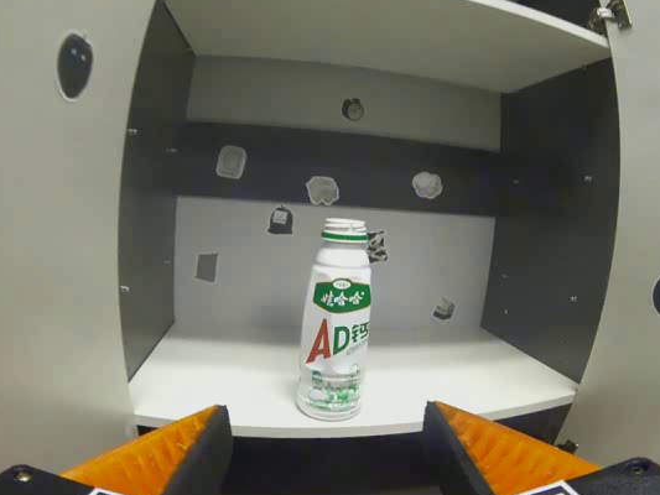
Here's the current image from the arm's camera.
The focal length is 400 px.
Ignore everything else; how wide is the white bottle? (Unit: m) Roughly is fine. 0.05
